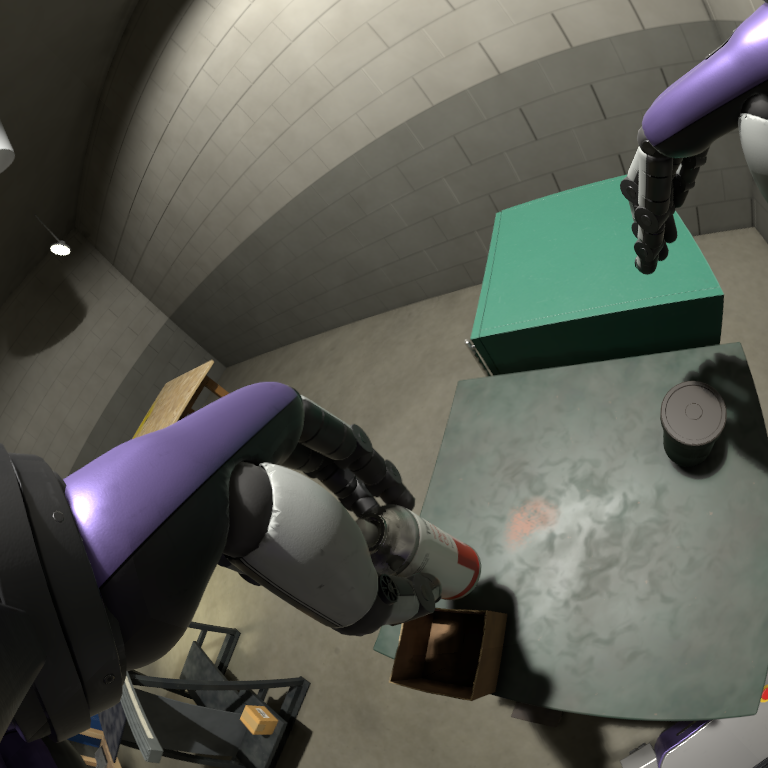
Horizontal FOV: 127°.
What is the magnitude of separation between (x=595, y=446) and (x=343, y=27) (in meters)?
2.119

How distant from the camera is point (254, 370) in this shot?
4.081 metres

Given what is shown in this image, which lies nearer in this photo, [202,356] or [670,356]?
[670,356]

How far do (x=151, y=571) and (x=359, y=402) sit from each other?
2257 mm

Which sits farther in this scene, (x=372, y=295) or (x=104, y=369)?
(x=104, y=369)

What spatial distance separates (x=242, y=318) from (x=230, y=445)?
13.157ft

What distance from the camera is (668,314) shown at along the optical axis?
40.1 cm

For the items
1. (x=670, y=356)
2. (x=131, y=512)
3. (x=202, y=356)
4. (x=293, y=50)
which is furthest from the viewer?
(x=202, y=356)

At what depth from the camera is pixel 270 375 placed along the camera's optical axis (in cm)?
363.0

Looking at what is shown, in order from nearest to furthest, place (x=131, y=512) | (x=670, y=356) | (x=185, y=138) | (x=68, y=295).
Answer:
(x=131, y=512) < (x=670, y=356) < (x=185, y=138) < (x=68, y=295)

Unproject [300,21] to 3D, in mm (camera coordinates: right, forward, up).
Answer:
(-451, 1087, 1958)

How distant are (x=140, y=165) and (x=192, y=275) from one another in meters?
1.413

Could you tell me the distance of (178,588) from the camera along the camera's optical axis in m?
0.072

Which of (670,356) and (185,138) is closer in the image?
(670,356)

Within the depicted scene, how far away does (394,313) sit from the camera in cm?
279.9

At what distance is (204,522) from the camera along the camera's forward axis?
9.0 cm

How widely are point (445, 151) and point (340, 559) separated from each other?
6.748 ft

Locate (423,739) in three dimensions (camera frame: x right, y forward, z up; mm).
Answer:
(144, 778, -1299)

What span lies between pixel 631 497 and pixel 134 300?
5461mm

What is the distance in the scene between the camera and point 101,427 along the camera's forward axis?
3470 millimetres

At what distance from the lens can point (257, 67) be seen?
136.3cm

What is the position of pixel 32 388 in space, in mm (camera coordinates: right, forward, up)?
(-4422, 2741, -57)

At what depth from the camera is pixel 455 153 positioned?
1606 millimetres
